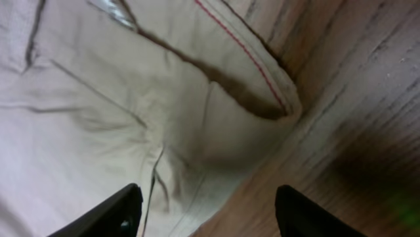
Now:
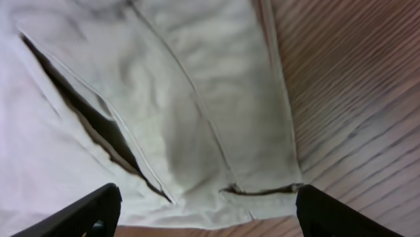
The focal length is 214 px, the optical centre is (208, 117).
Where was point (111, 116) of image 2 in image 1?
out of view
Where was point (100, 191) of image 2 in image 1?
on the gripper
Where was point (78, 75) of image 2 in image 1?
out of view
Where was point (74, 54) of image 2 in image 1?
out of view
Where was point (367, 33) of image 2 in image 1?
out of view
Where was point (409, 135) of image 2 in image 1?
out of view
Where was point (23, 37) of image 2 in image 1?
out of view
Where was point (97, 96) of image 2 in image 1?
out of view
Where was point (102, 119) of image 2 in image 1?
out of view
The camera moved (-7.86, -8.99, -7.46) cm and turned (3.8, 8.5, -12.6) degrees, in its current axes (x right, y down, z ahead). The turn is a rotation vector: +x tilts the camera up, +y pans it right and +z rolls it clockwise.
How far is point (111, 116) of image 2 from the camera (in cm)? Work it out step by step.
Same point in image 1: out of view, so can't triangulate
Depth by eye ≈ 19.0 cm
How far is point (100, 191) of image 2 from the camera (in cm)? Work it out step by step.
Same point in image 1: it moves with the camera, so can't triangulate
Depth by eye ≈ 8.2 cm
